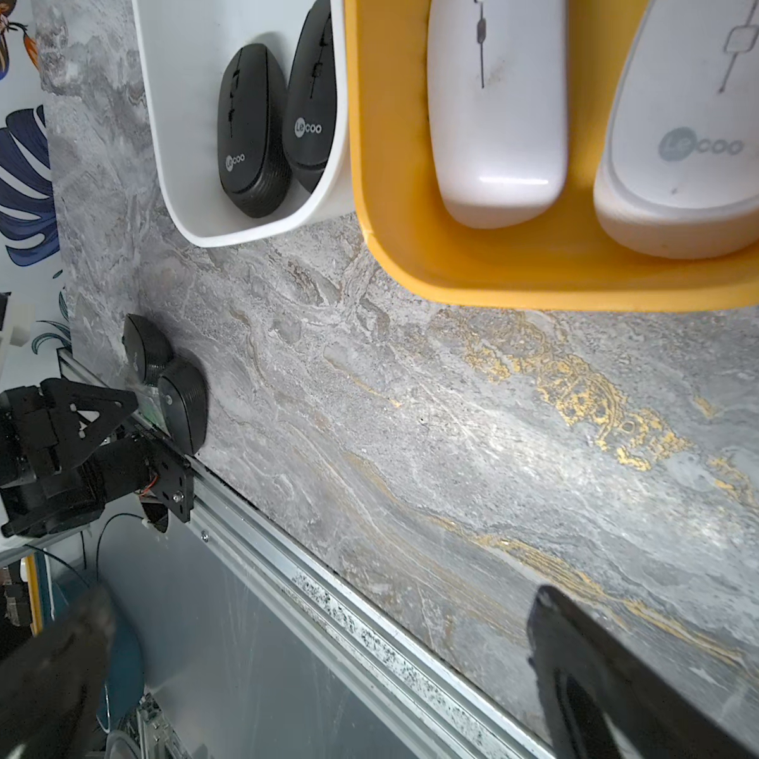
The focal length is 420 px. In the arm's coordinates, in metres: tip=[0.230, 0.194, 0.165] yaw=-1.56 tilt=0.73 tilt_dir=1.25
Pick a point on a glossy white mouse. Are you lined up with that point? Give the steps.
Glossy white mouse: at (498, 43)
Where the gripper would land if lowered straight down: (536, 419)
Gap right in the picture: about -0.020 m
Gap up in the picture: about 0.149 m
Picture right, in the arm's axes = (cos(yaw), sin(yaw)) = (cos(-1.56), sin(-1.56)) = (0.011, -1.000)
Picture up, in the arm's axes = (-sin(yaw), cos(yaw)) = (1.000, 0.011)
Move = gap right * picture right + gap up * picture up = -0.020 * (0.011, -1.000) + 0.149 * (1.000, 0.011) = (0.149, 0.022) m
Goal = tip + move = (0.230, 0.194) + (0.149, 0.022) = (0.379, 0.216) m
Distance to move = sqrt(0.149^2 + 0.022^2) = 0.151 m
Lined up (within 0.02 m)? 0.151 >= 0.02, so no
